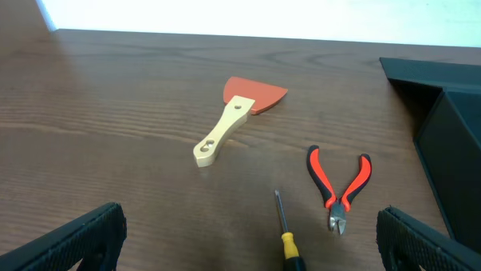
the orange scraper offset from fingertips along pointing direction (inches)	11.7
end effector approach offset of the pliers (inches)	4.8
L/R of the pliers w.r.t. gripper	right
